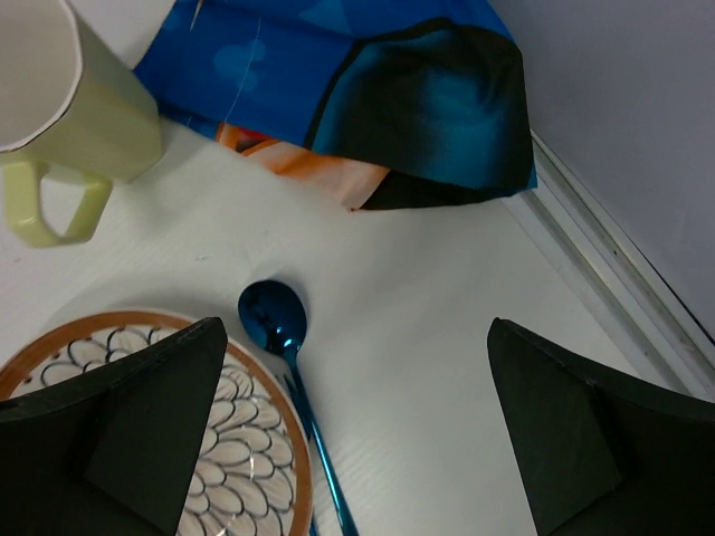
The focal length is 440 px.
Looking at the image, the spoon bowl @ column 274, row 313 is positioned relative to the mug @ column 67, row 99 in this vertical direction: down.
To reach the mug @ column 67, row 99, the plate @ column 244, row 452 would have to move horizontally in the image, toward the left.
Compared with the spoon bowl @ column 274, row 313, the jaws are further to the right in the image.
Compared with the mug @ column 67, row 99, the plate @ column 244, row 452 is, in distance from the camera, farther.
